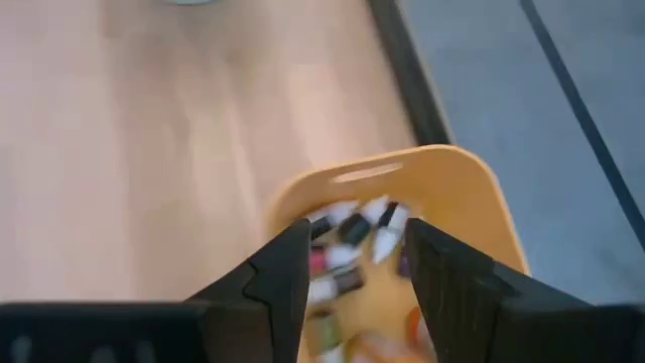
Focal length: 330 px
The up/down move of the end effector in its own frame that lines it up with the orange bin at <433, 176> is 2.5 centimetres down.
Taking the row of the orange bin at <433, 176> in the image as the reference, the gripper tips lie below it.
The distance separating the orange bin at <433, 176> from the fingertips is 14.5 centimetres.
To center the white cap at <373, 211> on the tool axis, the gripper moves 2.8 centimetres right and 5.5 centimetres down.
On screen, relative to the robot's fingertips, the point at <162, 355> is lower.
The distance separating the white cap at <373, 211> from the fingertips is 14.4 centimetres.
